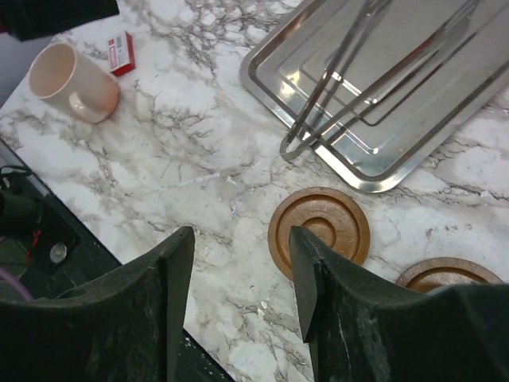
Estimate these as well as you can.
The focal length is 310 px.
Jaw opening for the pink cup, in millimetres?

81 mm

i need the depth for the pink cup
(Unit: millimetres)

406 mm

